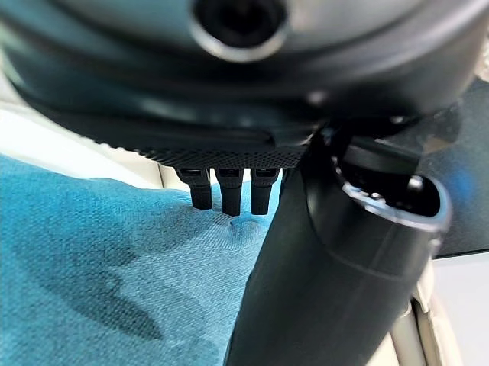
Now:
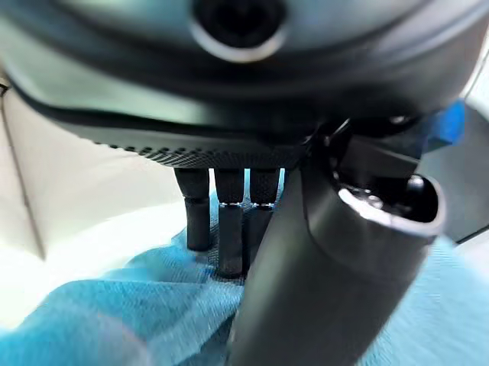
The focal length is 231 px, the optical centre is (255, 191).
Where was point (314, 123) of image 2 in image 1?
on the gripper
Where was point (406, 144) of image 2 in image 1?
on the gripper
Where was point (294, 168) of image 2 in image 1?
on the gripper
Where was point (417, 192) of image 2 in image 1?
on the gripper
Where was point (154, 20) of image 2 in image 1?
on the gripper
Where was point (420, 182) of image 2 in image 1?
on the gripper
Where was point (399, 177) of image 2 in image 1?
on the gripper
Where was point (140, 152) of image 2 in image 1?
on the gripper
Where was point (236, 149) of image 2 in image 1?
on the gripper
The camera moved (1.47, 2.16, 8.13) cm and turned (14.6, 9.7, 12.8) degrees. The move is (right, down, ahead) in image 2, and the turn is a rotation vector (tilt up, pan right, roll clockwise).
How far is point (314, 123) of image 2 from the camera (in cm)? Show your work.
In image 1: it moves with the camera, so can't triangulate
Depth by eye ~ 6.6 cm
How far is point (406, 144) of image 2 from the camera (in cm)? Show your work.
In image 1: it moves with the camera, so can't triangulate
Depth by eye ~ 7.0 cm
